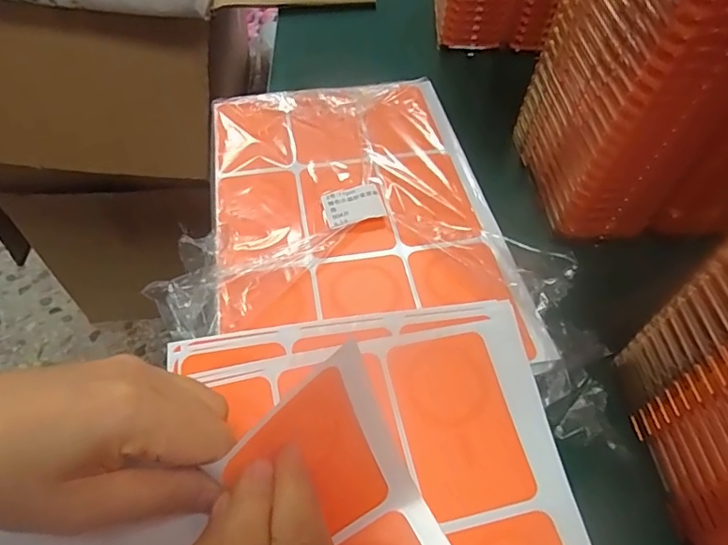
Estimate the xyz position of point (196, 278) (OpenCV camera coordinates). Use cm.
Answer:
(-12.6, 0.4, 39.1)

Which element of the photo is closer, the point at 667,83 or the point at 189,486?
the point at 189,486

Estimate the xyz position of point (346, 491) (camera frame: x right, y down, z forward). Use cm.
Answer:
(-1.0, 12.5, 30.0)

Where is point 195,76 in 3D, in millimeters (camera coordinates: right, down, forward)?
(-228, -266, 700)

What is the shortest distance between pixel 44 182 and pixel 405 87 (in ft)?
2.379

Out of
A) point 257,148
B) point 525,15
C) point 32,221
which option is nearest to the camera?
point 257,148

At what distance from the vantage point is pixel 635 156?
1.195ft

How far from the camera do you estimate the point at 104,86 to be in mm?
690

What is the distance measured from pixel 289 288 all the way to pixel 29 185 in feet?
2.572

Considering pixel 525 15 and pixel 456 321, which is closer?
pixel 456 321

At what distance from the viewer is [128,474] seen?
0.206 metres

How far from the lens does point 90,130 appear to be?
28.29 inches

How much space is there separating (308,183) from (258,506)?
31.6 centimetres

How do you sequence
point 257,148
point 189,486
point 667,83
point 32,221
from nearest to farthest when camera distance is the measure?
point 189,486, point 667,83, point 257,148, point 32,221

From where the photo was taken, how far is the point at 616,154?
367mm

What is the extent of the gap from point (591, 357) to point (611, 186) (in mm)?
128

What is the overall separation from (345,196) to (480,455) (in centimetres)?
23.6

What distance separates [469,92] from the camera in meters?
0.667

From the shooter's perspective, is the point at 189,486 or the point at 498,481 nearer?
the point at 189,486

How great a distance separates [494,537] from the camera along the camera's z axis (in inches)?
11.92

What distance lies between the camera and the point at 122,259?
1091mm

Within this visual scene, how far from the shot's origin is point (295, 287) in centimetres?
39.9

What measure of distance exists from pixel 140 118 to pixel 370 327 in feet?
1.761
